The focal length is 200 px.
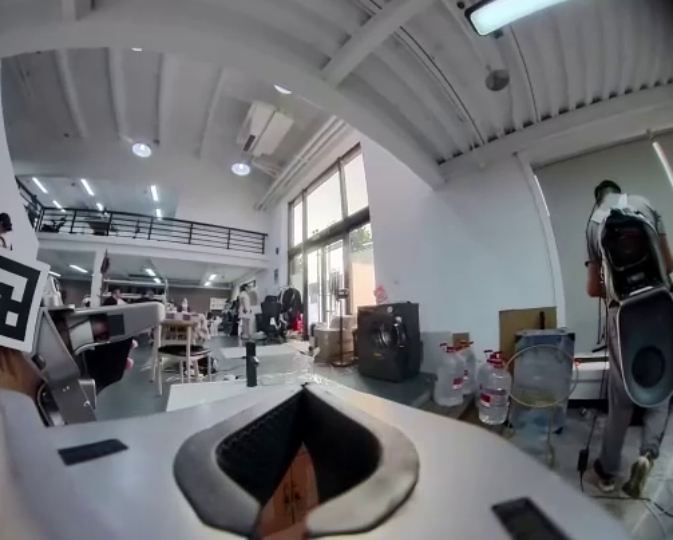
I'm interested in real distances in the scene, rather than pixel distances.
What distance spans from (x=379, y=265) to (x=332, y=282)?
5.162 feet

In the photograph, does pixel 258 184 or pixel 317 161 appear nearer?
pixel 317 161

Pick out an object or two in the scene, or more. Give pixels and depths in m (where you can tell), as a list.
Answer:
- person (616, 425)
- white sink (226, 394)
- black tap (252, 365): 0.672 m

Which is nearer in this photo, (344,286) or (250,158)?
(344,286)

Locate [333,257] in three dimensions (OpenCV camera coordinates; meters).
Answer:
(-0.057, -0.274, 4.592)

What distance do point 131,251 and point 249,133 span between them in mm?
4655

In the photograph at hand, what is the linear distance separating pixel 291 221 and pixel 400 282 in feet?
15.240

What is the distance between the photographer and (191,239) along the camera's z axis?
17.595ft

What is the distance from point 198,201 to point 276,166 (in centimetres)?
285.7

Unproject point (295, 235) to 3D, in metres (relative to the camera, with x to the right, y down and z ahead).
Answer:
(-1.289, -1.109, 6.228)

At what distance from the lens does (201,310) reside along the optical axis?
6670 mm

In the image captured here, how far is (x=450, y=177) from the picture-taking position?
245.4 cm

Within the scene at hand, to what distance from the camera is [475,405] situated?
57.59 inches

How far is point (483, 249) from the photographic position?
2119mm

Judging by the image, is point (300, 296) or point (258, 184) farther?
point (258, 184)

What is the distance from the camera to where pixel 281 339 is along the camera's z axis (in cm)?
480.7

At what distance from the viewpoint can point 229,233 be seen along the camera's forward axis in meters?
6.225

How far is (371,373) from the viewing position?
220.1 cm
